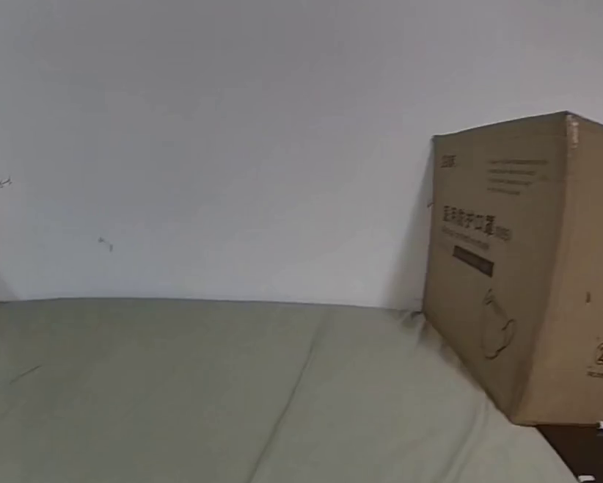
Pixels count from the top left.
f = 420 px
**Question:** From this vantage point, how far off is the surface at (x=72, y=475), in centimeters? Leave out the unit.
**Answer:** 38

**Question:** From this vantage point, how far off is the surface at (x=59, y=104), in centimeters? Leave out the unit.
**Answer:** 107

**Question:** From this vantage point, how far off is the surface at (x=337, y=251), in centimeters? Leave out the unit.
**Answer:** 119

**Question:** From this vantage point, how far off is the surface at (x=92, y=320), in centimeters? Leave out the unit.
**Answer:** 93

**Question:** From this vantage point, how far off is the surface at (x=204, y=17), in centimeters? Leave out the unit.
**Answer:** 107

